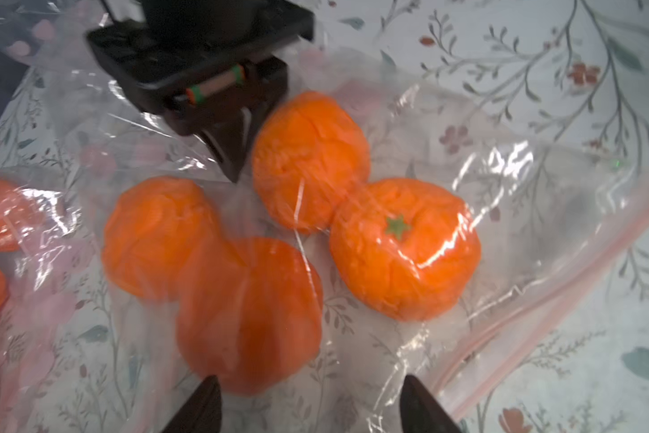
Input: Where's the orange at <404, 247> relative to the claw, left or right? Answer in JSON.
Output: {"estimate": "right"}
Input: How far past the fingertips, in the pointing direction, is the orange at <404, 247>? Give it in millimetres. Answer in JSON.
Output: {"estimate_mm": 45}
